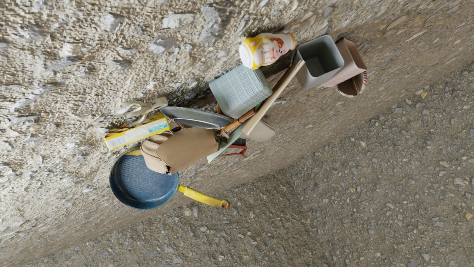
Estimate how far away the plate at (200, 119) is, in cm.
80.6
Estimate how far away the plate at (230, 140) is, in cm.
102.9
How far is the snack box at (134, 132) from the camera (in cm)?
77.6
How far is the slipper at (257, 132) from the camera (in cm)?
122.4
